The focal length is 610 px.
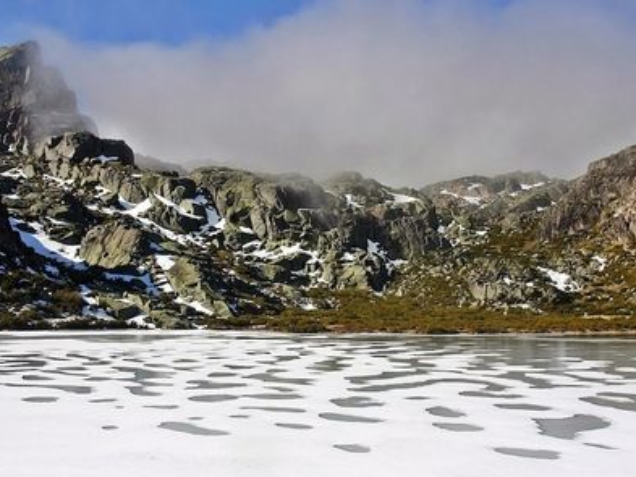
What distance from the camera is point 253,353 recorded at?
132 ft

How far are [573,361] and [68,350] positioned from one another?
32.9 meters

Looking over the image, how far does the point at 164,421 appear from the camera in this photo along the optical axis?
50.6 feet

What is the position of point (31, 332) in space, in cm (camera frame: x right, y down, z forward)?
(-3292, 1094, 7172)

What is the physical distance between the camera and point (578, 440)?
41.8 ft

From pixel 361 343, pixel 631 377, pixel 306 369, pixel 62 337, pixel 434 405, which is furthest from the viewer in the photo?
pixel 62 337

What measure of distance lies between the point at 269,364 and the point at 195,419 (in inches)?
633

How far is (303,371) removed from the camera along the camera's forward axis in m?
27.9

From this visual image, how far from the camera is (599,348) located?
44011 millimetres

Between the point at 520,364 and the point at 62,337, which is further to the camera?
the point at 62,337

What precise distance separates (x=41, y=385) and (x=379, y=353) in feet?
74.0

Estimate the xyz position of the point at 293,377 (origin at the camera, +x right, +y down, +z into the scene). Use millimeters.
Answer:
(-1000, 5816, 25250)

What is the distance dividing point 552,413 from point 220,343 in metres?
40.4

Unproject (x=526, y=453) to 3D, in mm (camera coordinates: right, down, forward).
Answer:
(4122, 4258, 11686)

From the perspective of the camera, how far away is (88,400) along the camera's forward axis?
19156mm

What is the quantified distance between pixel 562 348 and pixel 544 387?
25.4 metres

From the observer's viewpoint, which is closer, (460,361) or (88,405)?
(88,405)

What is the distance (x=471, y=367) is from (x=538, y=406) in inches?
479

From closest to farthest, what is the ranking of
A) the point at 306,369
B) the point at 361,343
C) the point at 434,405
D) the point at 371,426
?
the point at 371,426 → the point at 434,405 → the point at 306,369 → the point at 361,343

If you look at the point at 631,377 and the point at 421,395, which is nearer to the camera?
the point at 421,395

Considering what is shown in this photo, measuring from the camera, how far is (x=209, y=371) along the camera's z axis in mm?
28061

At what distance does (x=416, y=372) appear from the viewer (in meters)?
27.1

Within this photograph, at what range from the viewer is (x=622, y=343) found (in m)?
50.7
